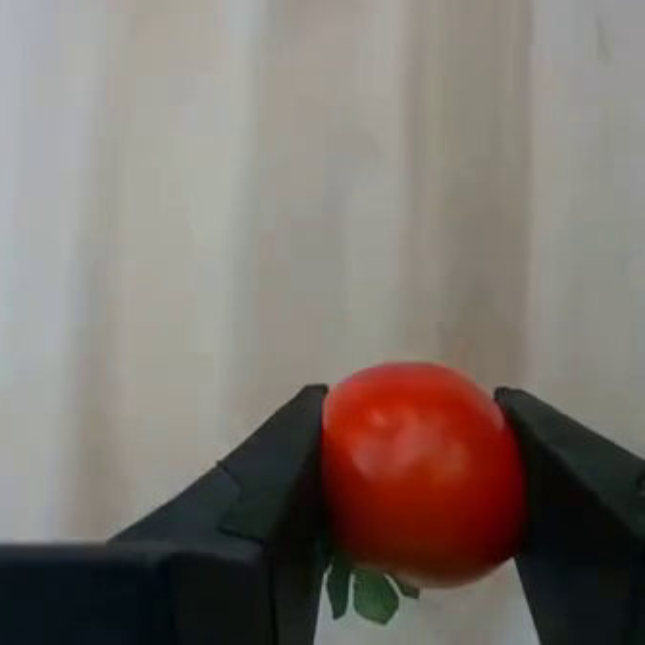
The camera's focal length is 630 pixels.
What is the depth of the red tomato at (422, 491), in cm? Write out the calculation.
True size ≈ 2.9 cm
Edges: (422, 364), (422, 586)
Size in pixels = 586 − 364 = 222 px
Depth = focal length × true size / size in pixels = 630 × 2.9 / 222 = 8.2 cm
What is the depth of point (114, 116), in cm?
17.5
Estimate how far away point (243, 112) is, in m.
0.17
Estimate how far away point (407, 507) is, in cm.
7.8
